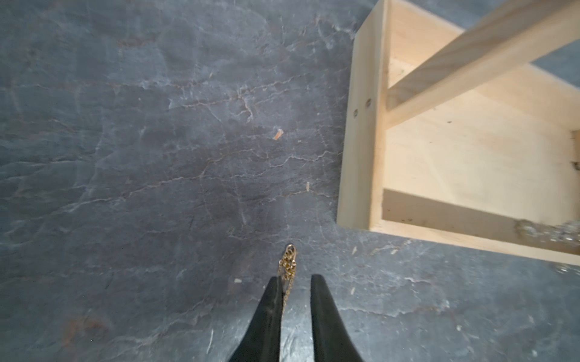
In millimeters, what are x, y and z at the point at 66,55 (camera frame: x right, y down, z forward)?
(-127, -63, 114)

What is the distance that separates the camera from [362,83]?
0.144 m

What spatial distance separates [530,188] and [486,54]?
0.728 ft

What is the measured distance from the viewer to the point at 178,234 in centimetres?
11.5

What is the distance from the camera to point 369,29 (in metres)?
0.149

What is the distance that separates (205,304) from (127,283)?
41mm

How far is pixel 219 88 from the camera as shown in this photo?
135 mm

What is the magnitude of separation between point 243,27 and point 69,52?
0.337 ft

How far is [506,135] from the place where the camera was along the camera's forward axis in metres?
0.205

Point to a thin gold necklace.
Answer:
(288,261)

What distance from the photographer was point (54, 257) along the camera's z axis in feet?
0.326

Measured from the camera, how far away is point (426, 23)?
0.148m

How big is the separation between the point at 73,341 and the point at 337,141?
179mm

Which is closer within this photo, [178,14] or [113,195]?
[113,195]

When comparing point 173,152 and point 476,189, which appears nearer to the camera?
point 173,152

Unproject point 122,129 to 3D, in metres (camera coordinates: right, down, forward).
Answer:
(-0.097, -0.024, 0.116)

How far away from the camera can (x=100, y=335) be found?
3.93 inches
